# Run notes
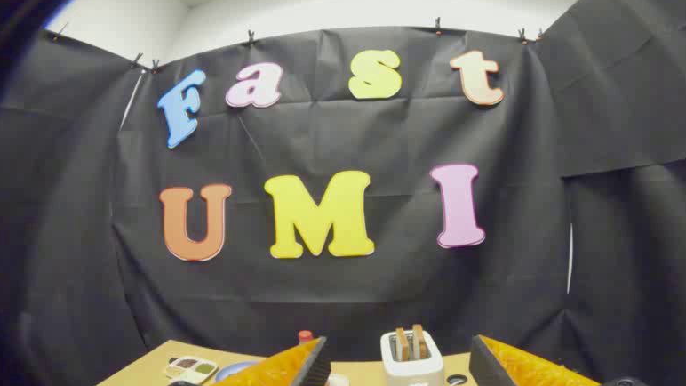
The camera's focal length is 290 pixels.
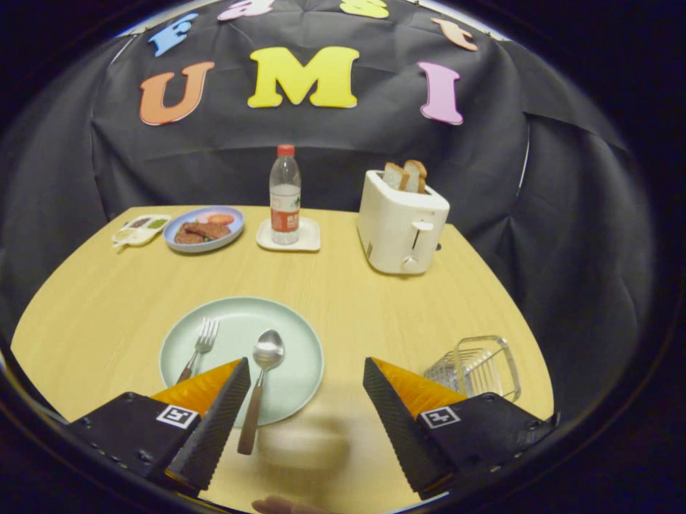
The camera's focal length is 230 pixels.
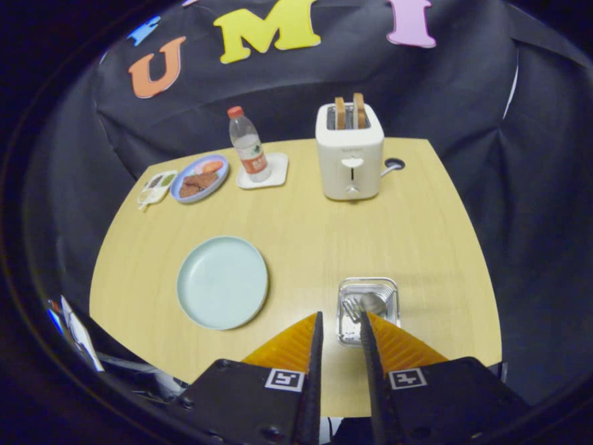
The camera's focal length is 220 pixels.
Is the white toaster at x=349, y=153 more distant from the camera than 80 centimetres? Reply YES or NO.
NO

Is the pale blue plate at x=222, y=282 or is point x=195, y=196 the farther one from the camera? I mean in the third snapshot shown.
point x=195, y=196

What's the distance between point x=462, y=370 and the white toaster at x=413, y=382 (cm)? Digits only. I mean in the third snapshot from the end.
28.1

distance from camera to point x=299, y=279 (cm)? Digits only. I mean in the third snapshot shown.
37.7

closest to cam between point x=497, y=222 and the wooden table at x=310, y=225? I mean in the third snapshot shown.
wooden table at x=310, y=225

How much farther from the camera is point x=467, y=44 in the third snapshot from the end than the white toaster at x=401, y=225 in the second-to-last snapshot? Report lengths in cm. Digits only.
57.7

